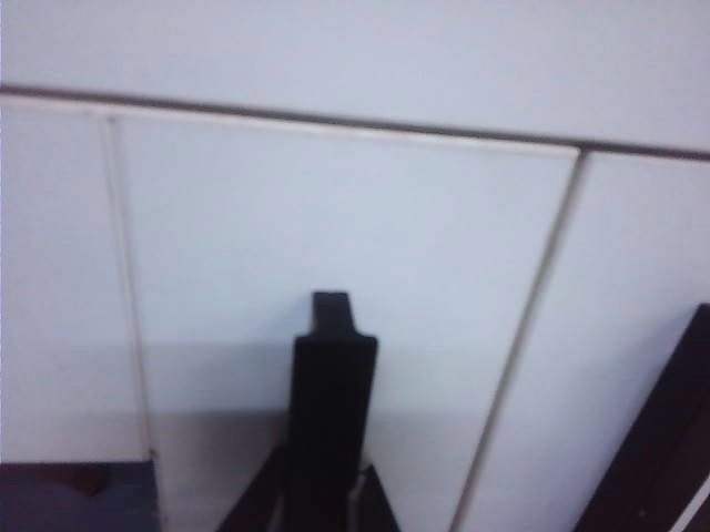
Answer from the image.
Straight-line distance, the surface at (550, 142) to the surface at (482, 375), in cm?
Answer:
4.4
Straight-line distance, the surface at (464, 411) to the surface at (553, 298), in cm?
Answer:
2.9
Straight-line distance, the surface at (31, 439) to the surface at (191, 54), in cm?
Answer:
7.3
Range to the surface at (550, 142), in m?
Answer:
0.072
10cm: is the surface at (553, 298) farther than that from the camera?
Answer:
no
